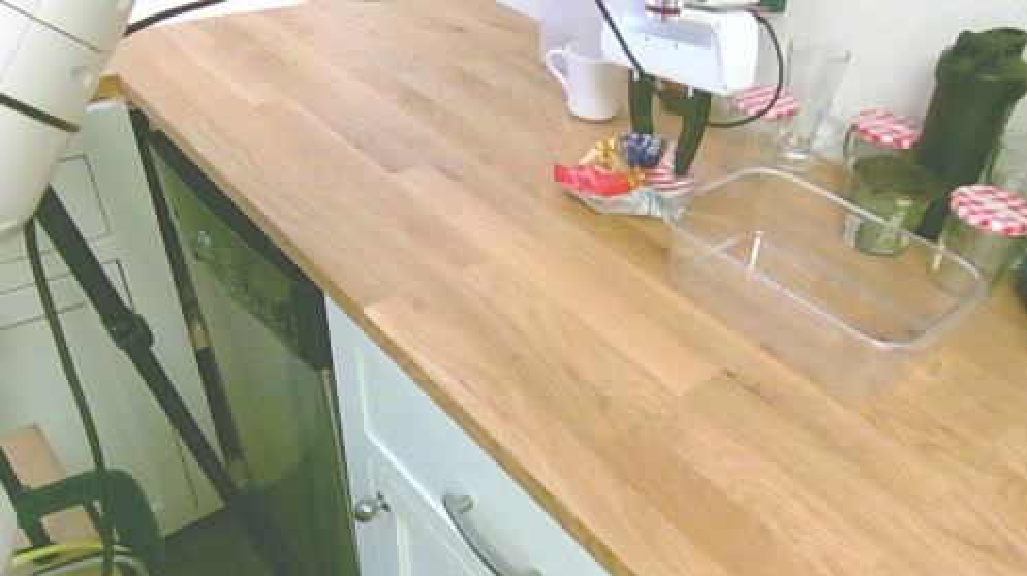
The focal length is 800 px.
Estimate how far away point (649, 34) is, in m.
0.814
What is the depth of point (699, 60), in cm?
76.8
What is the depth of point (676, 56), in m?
0.791
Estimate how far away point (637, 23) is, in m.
0.828
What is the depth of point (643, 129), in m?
0.883
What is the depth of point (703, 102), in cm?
80.0
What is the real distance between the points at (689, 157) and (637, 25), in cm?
14.7
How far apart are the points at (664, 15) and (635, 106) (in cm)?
11.6
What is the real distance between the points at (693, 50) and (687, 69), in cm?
1.9
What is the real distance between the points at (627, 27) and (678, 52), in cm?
8.3
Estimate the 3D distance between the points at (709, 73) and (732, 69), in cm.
2.6
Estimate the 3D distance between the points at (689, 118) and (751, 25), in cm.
10.9
